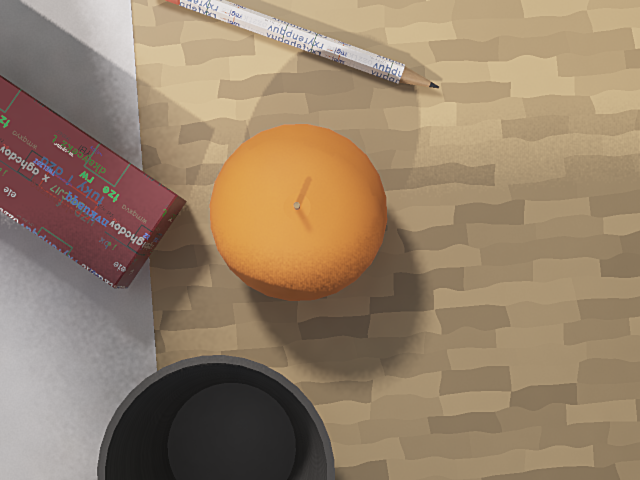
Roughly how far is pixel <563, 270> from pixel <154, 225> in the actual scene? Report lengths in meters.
0.186 m
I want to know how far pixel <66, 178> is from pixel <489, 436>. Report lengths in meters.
0.220 m
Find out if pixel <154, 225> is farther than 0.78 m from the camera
no
